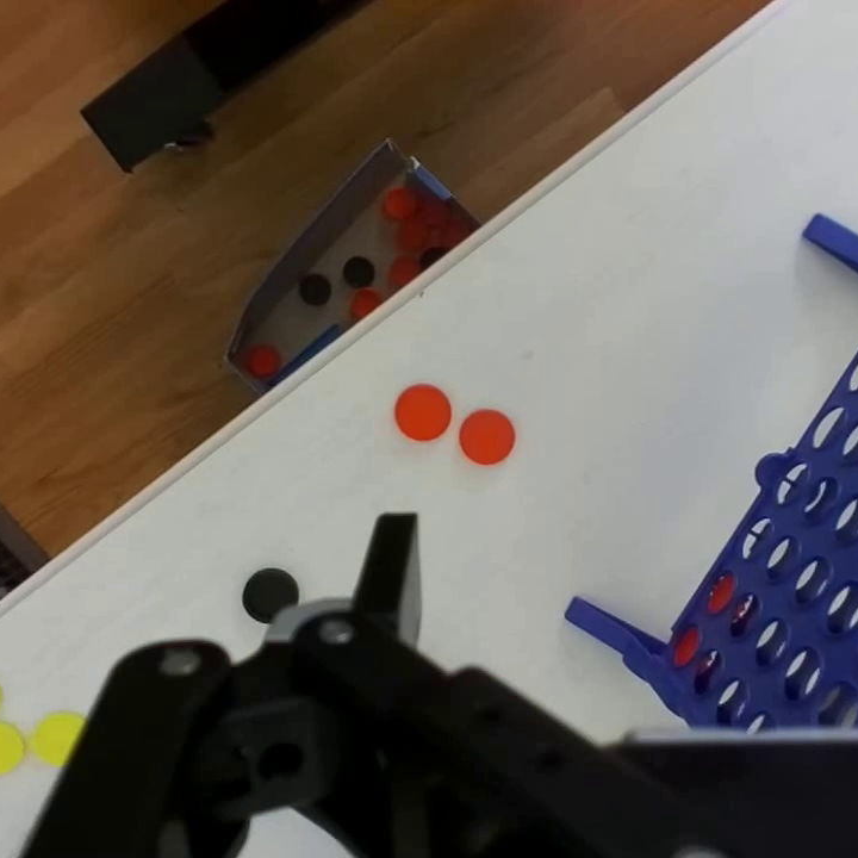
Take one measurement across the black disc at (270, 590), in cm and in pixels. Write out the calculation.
True size ≈ 3.3 cm
Opposite edges: (244, 609), (291, 576)
Size in the image = √((291 - 244)² + (609 - 576)²) = 57 px
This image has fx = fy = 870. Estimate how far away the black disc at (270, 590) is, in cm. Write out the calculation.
Distance from the camera = focal length · true size / size in the image = 870 · 3.3 / 57 = 50.4 cm
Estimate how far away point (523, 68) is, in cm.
106.5
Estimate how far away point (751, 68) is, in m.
0.477
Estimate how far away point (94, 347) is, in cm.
108.4
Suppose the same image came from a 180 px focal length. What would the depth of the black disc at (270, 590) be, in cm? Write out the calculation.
Distance from the camera = focal length · true size / size in the image = 180 · 3.3 / 57 = 10.4 cm
